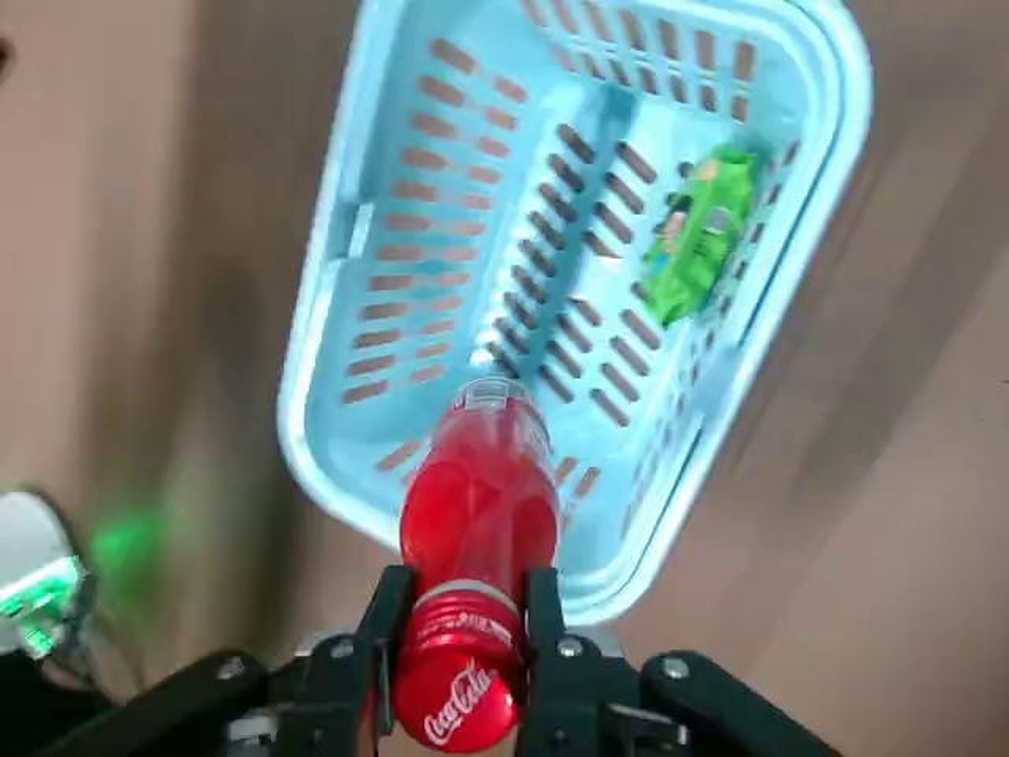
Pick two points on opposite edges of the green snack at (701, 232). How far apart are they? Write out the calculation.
Real size ≈ 11.5 cm
Edges: (656, 317), (746, 149)
Apparent size = sqrt((746 - 656)^2 + (317 - 149)^2) = 191 px
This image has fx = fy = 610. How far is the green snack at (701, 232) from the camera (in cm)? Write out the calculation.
Depth = focal length * real size / apparent size = 610 * 11.5 / 191 = 36.7 cm
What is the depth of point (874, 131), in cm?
38.0
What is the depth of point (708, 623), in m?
0.49
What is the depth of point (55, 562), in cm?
75.9
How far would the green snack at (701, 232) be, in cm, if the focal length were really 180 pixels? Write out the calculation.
Depth = focal length * real size / apparent size = 180 * 11.5 / 191 = 10.8 cm
